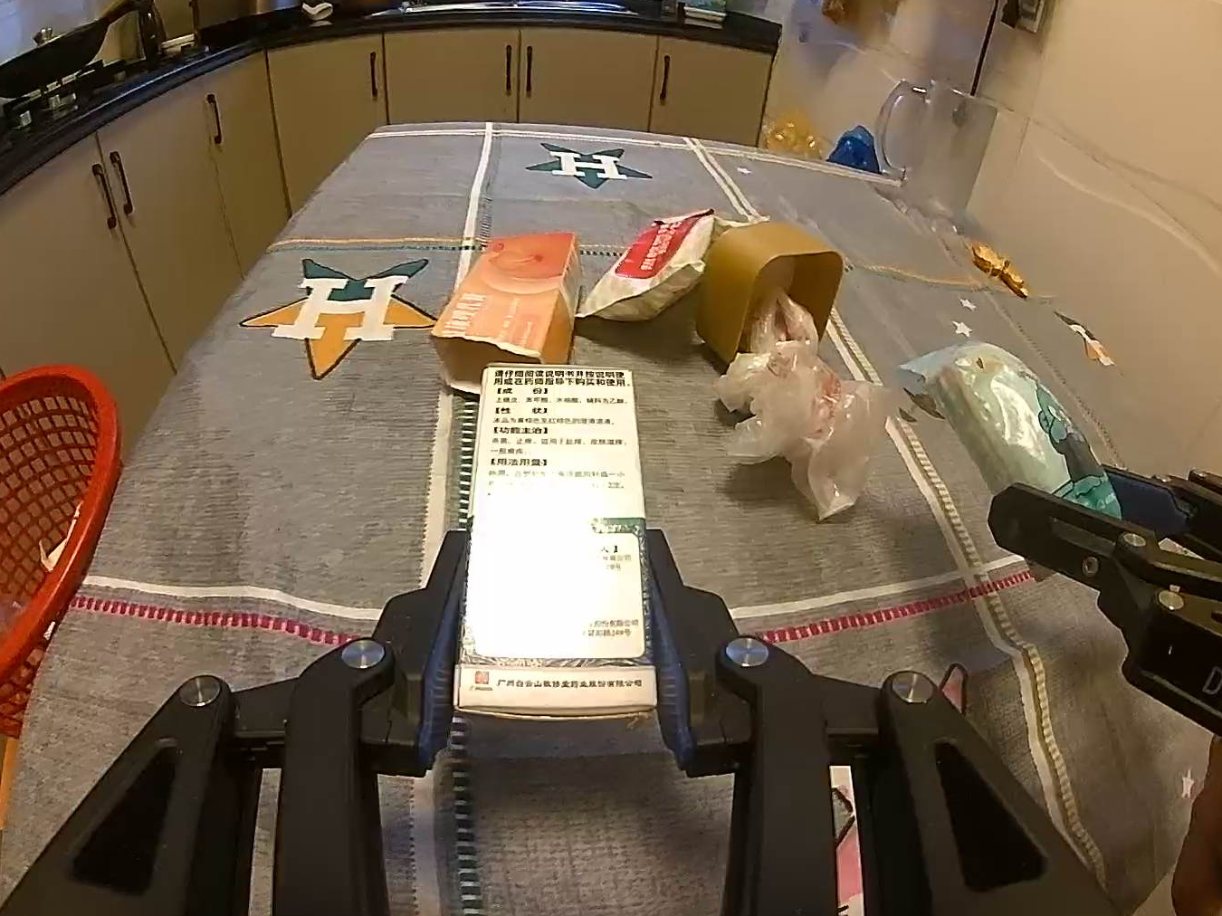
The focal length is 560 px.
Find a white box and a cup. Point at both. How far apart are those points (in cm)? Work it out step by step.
White box: pixel (557, 602), depth: about 9.3 cm
Cup: pixel (944, 140), depth: about 41.1 cm
Offset in the image plane: about 49.1 cm
Depth offset = 41.1 - 9.3 = 31.8 cm
Straight-line distance = sqrt(offset in the image plane^2 + depth offset^2) = sqrt(49.1^2 + 31.8^2) = 58.5 cm
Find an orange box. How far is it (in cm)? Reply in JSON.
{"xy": [511, 312], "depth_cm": 22.7}
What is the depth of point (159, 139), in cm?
82.5
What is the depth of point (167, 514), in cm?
16.7
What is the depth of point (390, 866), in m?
0.098
